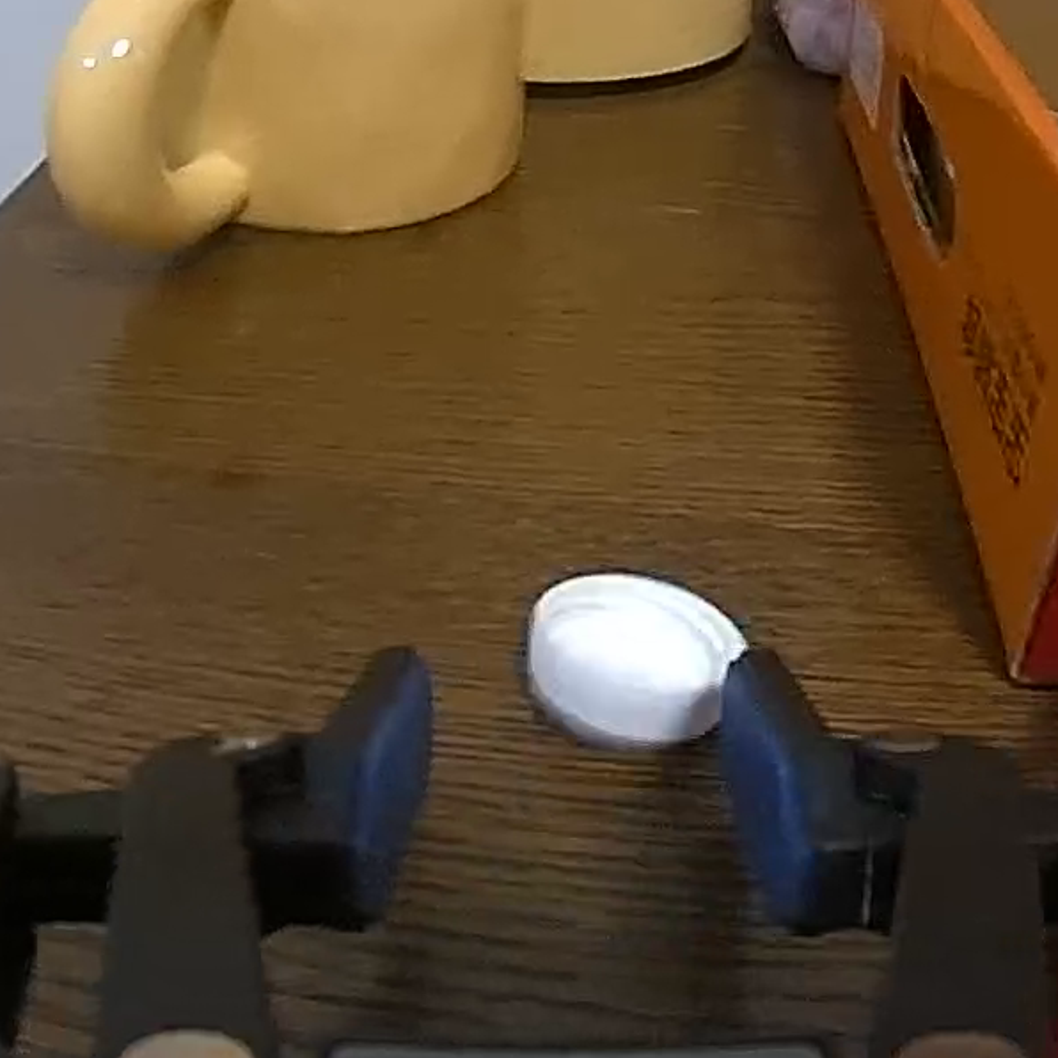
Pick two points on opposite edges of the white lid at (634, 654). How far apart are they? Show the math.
Physical size ≈ 2.5 cm
Edges: (618, 750), (647, 577)
Apparent size = √((647 − 618)² + (750 − 577)²) = 175 px
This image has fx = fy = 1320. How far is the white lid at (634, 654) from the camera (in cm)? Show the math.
Distance from the camera = focal length × physical size / apparent size = 1320 × 2.5 / 175 = 18.9 cm
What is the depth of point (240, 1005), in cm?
6.5
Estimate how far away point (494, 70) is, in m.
0.308
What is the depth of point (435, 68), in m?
0.290
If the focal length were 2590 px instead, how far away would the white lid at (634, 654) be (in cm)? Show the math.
Distance from the camera = focal length × physical size / apparent size = 2590 × 2.5 / 175 = 37.0 cm
